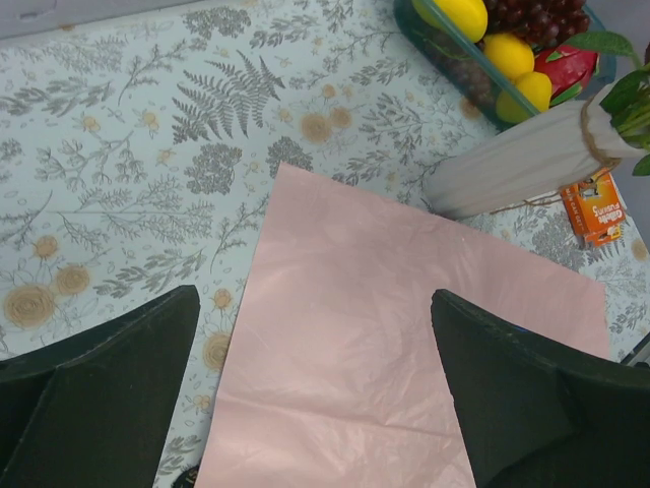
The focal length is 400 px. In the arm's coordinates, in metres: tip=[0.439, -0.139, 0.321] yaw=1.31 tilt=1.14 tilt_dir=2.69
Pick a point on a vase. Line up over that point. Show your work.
Vase: at (540, 157)
Spot straight below the gripper: (210, 324)
Error right in the image ≈ 0.280 m
Error up in the image ≈ 0.157 m
Image right, in the arm's axes = (cos(yaw), sin(yaw)) = (cos(1.31), sin(1.31)) = (0.258, 0.966)
Image up, in the arm's axes = (-sin(yaw), cos(yaw)) = (-0.966, 0.258)
Move = error right × image right + error up × image up = 0.280 × (0.258, 0.966) + 0.157 × (-0.966, 0.258) = (-0.079, 0.311) m
Goal = tip + move = (0.439, -0.139) + (-0.079, 0.311) = (0.360, 0.172) m
Distance to move = √((-0.079)² + 0.311²) = 0.321 m
Lined up already (within 0.02 m)? 0.321 ≥ 0.02, so no
